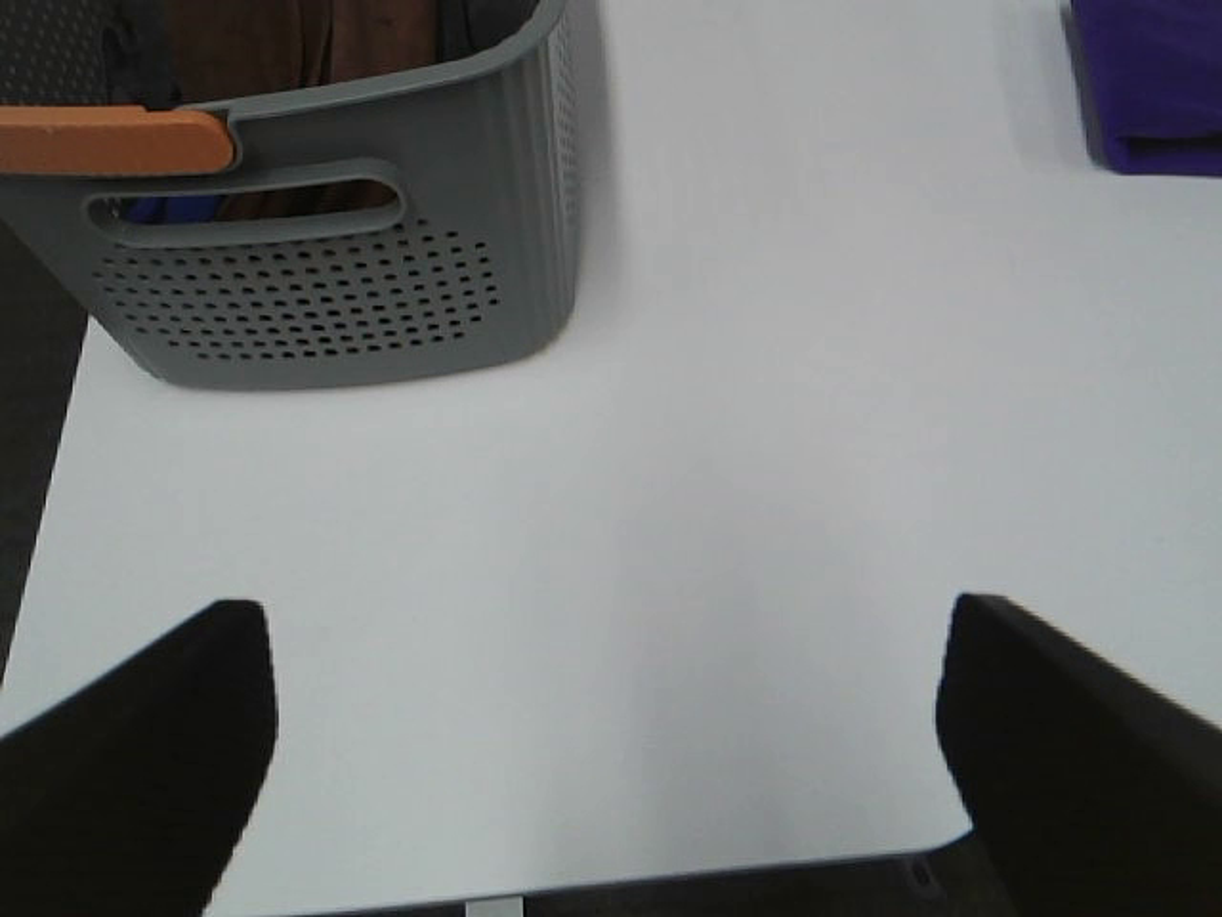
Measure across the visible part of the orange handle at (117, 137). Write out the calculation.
True span ~ 2.4 cm
Endpoints: (117, 106), (117, 174)
Apparent span = 174 - 106 = 68 px
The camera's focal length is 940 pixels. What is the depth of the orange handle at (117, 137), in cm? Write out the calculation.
Distance = focal length * true span / apparent span = 940 * 2.4 / 68 = 33.2 cm
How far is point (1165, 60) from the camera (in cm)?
56.4
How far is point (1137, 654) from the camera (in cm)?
40.1
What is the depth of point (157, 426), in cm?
47.4
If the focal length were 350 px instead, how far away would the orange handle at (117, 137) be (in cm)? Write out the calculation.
Distance = focal length * true span / apparent span = 350 * 2.4 / 68 = 12.4 cm
